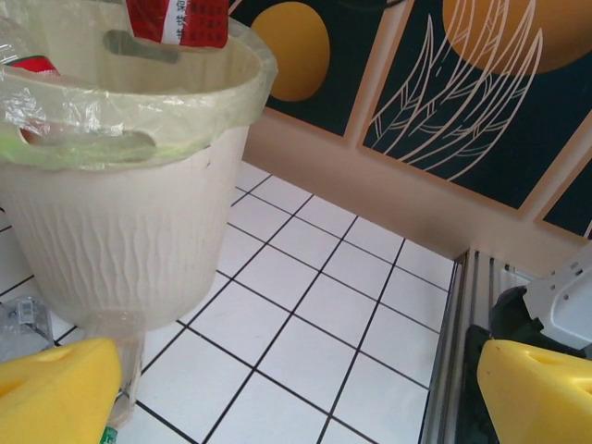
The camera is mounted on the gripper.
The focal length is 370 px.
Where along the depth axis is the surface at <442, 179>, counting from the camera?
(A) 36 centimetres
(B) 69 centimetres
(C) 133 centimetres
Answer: (B)
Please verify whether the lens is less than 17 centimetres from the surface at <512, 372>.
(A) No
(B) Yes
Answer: (B)
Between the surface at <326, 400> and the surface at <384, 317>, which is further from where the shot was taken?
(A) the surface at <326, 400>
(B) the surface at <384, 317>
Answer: (B)
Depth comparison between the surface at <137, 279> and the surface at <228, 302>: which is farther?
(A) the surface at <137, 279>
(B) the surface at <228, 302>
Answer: (B)
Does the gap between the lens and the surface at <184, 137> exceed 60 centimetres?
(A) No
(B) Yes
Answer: (A)
